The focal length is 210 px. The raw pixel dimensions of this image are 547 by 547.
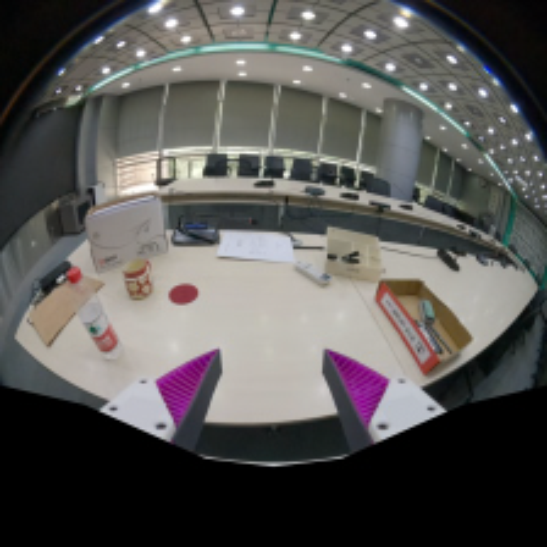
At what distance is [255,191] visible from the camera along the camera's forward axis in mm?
1885

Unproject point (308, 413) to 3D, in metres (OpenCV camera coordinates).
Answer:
(0.063, 0.263, 0.329)

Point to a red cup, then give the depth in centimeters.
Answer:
(137,282), 50.5 centimeters

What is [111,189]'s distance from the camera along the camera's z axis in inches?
141.23

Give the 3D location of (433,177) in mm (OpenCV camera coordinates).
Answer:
(5828, -3503, 5532)

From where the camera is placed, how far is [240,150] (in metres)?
4.489

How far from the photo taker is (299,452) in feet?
2.886

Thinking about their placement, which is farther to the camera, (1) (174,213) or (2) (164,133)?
(2) (164,133)

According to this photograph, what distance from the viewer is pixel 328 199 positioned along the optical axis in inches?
76.75

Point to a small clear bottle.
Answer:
[98,328]

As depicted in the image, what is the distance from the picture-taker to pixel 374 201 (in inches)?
82.32

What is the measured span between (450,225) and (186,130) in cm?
548.0

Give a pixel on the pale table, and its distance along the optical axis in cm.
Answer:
[269,318], 54.2 cm

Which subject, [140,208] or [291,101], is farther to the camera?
[291,101]

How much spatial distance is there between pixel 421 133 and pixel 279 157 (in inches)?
137.10

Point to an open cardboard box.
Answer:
[421,321]

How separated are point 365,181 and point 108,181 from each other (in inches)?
269.29

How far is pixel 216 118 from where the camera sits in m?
3.833

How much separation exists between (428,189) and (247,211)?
6719 millimetres

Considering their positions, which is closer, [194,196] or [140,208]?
[140,208]

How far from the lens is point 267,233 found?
978mm
